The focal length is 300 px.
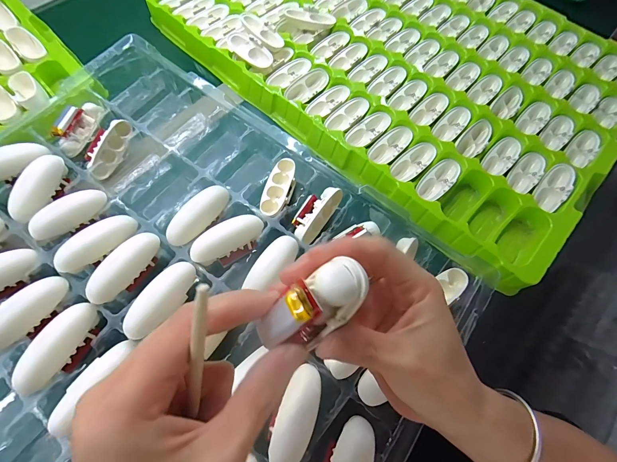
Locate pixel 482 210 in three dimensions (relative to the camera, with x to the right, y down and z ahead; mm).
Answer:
(185, -22, 318)

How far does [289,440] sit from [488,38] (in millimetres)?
525

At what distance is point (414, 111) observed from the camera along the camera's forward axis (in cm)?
35.2

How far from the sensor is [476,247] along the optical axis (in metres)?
0.277

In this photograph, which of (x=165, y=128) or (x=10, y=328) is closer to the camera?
(x=10, y=328)

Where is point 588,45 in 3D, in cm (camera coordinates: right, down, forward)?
(37.6, -25.0, 40.3)

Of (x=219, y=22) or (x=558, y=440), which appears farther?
(x=219, y=22)

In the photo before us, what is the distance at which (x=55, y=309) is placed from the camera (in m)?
0.240

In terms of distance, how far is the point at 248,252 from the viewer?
0.902 feet

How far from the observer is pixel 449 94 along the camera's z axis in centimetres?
35.9

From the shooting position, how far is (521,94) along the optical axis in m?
0.368

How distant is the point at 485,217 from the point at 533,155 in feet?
0.313

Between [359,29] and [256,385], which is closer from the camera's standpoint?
[256,385]

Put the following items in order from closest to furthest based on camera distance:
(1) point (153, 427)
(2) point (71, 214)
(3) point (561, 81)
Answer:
1. (1) point (153, 427)
2. (2) point (71, 214)
3. (3) point (561, 81)

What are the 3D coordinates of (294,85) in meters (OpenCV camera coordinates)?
(-0.017, -0.173, 0.356)

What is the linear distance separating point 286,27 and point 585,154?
0.397 metres

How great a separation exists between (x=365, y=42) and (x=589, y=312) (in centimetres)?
98.0

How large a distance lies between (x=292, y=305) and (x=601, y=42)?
56.7 centimetres

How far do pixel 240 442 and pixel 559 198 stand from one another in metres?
0.360

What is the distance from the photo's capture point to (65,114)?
1.010 ft

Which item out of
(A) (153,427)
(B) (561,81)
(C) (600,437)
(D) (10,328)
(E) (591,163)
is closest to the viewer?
(A) (153,427)

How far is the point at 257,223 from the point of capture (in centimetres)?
27.6

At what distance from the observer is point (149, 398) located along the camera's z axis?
0.101 m
